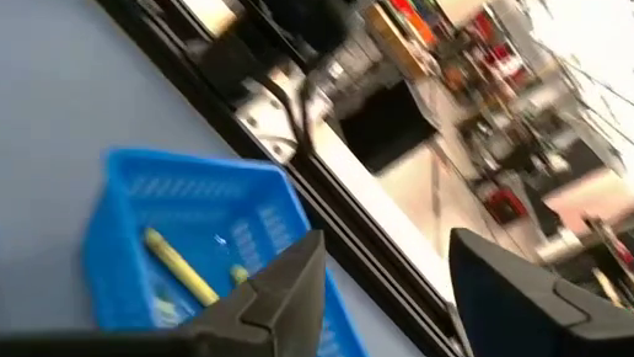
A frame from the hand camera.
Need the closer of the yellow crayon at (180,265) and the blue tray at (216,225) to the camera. Should be the yellow crayon.
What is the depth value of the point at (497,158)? Looks like 374.0 cm.
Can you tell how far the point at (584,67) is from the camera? It's 334.1 cm away.
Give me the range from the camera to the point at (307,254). 8.6 cm.
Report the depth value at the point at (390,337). I'd say 34.7 cm.
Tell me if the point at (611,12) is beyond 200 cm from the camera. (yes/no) Yes.
